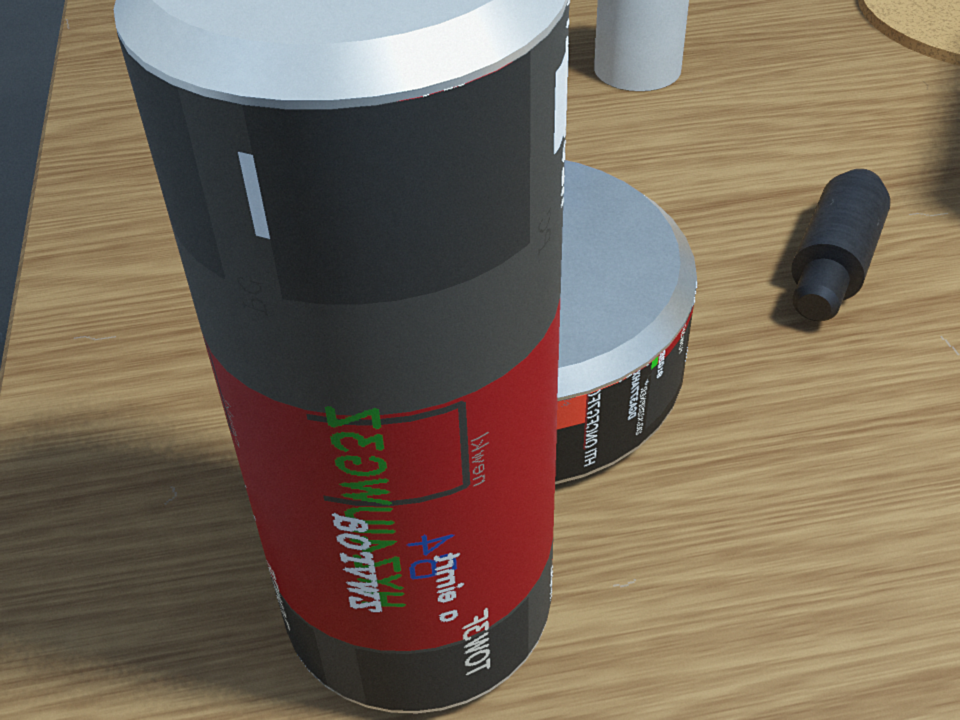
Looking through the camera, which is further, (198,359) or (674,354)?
(198,359)

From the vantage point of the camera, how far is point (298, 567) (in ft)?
0.570

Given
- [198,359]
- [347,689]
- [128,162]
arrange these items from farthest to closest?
[128,162], [198,359], [347,689]

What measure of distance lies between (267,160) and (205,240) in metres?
0.019

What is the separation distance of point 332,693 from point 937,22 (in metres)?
0.308

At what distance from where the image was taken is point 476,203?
0.124 m

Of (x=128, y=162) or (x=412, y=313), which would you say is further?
(x=128, y=162)

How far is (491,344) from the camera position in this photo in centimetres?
14.0

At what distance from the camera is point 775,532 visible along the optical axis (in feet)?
0.749

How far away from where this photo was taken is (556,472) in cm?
23.1

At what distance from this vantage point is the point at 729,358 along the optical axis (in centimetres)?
26.6

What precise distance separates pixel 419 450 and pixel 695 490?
0.349ft

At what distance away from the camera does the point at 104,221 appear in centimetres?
31.3

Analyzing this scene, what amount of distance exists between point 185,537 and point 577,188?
0.119 meters

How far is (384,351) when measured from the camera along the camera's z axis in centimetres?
13.4

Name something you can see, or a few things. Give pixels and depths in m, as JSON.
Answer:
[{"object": "can", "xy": [377, 310], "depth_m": 0.129}]

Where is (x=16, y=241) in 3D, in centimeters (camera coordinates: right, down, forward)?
(-70.8, -18.1, 166.2)

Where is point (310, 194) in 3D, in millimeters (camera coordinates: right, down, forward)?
(-18, -18, 117)
